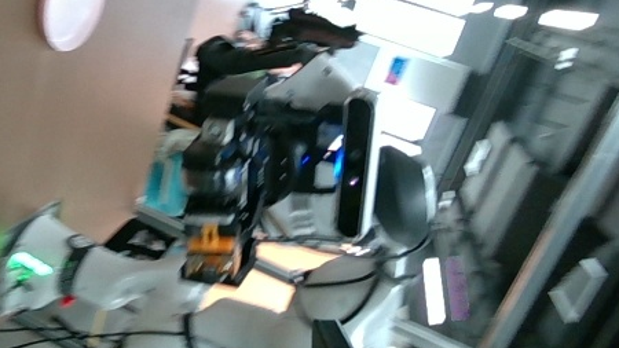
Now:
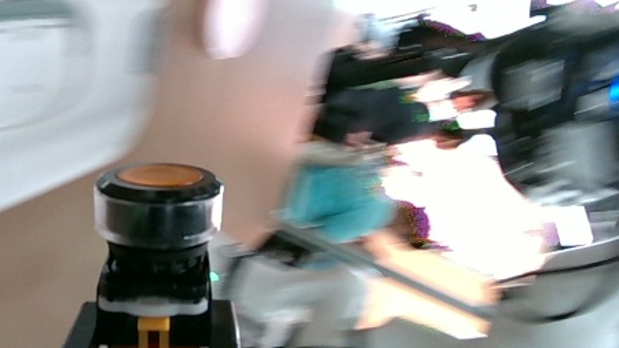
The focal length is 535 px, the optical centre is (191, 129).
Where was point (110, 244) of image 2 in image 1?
moved
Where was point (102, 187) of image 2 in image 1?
moved
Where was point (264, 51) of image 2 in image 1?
[116, 42]
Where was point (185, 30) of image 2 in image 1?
[21, 22]
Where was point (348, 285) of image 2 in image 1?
hidden
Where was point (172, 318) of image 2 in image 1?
moved
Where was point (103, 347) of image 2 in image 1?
on the gripper
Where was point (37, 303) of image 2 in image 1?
out of view
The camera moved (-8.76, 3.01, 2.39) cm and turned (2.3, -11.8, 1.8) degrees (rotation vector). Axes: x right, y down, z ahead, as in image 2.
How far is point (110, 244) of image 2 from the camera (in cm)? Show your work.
In image 1: it moved, so can't triangulate
Estimated depth ≈ 13.9 cm
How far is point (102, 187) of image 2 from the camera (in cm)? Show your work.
In image 1: it moved, so can't triangulate
Estimated depth ≈ 14.0 cm
